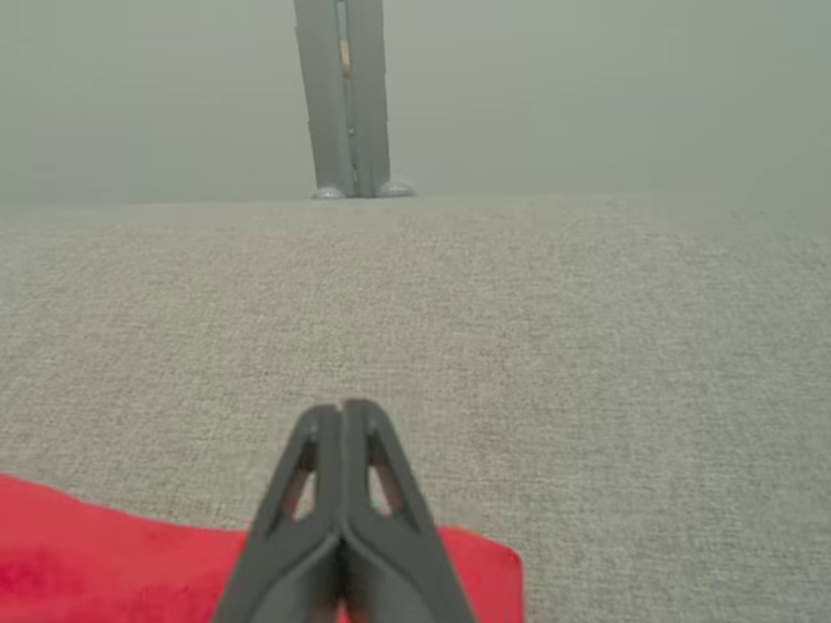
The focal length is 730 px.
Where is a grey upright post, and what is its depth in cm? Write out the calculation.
Position in the image: (338, 28)
Edges: (296, 21), (384, 12)
Apparent size = √((384 - 296)² + (21 - 12)²) = 88 px
True size ≈ 7.7 cm
Distance = focal length × true size / apparent size = 730 × 7.7 / 88 = 63.9 cm
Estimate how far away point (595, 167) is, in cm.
67.7
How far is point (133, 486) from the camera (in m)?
0.23
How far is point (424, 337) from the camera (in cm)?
27.9
